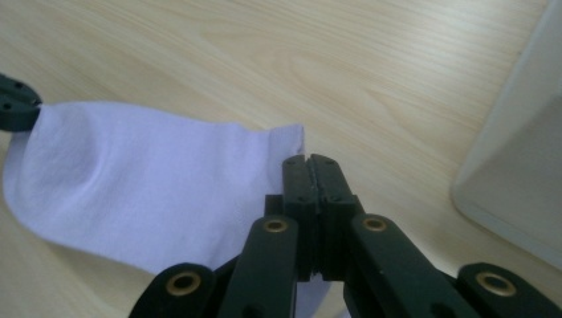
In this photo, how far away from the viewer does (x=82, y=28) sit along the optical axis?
28.3 centimetres

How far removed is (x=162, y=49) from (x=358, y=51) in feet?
0.560

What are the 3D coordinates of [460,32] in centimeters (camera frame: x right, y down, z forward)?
(14.5, -10.2, 23.0)

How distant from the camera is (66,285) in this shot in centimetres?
16.7

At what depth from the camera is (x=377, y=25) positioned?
0.243 m

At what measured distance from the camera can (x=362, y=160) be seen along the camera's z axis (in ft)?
0.608

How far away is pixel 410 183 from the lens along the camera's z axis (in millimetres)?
175

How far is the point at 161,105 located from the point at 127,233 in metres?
0.113

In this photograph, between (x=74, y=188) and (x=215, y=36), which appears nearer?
(x=74, y=188)

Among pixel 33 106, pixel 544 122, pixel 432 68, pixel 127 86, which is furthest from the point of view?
pixel 127 86

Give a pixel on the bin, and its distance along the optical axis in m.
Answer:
(524, 174), 0.120 m

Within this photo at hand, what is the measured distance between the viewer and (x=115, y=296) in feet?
0.531

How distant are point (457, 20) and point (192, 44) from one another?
226 mm

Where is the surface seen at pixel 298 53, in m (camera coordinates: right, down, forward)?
(0.015, -0.087, 0.237)

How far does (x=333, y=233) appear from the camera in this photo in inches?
2.95

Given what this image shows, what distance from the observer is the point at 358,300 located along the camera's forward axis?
67mm

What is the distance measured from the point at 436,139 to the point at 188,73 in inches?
7.66

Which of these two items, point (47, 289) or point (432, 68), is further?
point (432, 68)
